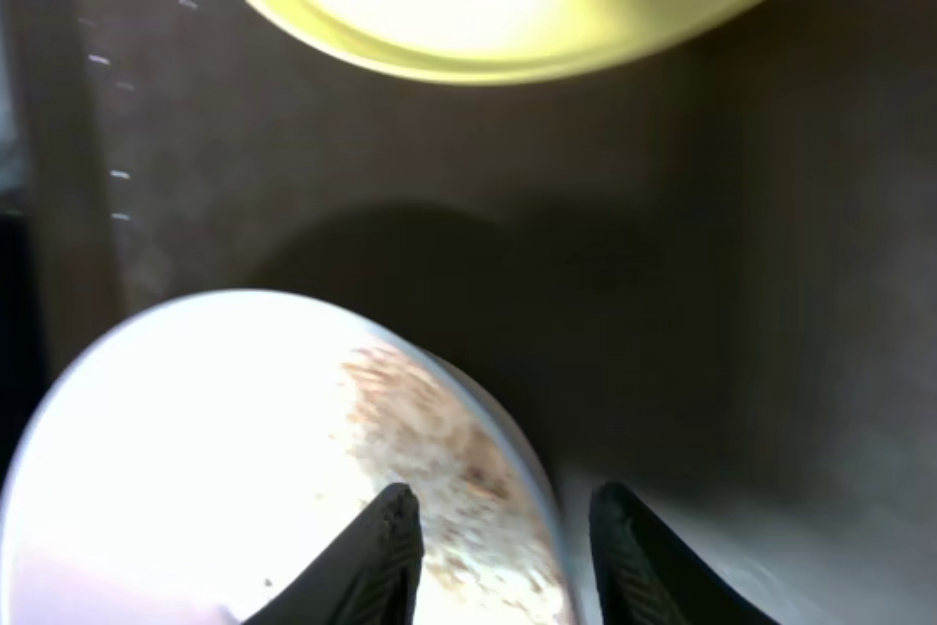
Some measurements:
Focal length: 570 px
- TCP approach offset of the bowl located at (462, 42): 73 millimetres
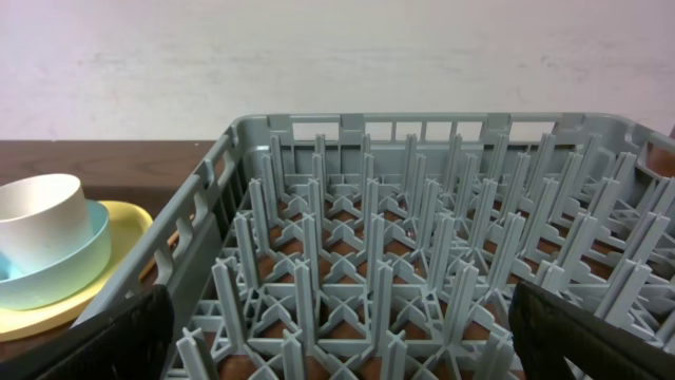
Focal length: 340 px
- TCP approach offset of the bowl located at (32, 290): 145 millimetres
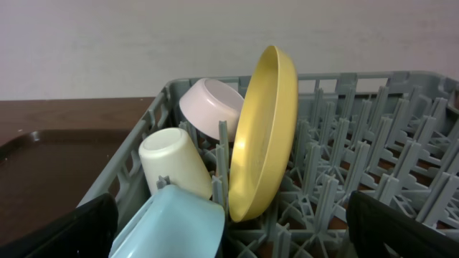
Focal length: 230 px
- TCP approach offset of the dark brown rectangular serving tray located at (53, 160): 271 millimetres
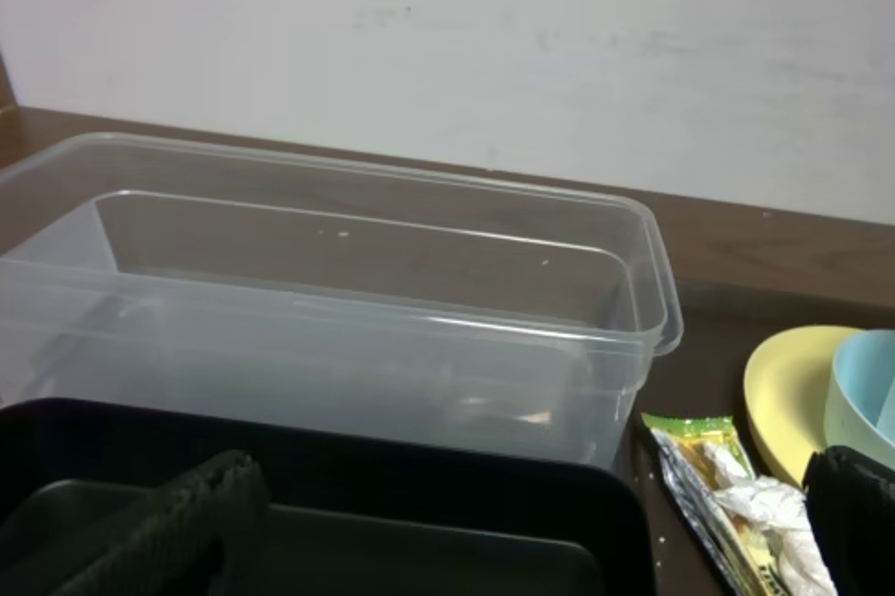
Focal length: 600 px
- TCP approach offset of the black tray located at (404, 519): 117 millimetres
